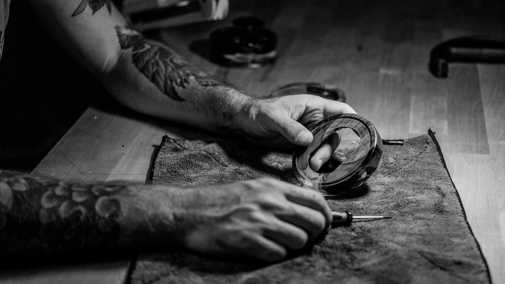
[request] The point at 401,176 or the dark round object in background near 243,44: which one is farther away from the camera?
[reply] dark round object in background near 243,44
[request] The circular wooden component near 348,166 — depth (mm)? Digits only.
[reply] 668
[request] Could you estimate how much farther the point at 421,49 is from the camera than the point at 449,200 (mm)? Digits only.
[reply] 431
[request] In this image, is the point at 187,124 over 600 mm away from the camera?
[reply] Yes
[request] dist the circular wooden component near 348,166 to the dark round object in background near 243,44 (mm)? Digits only.
[reply] 439
[request] Along the viewing direction, how far away is the screwdriver (mm)? Digits only.
[reply] 642
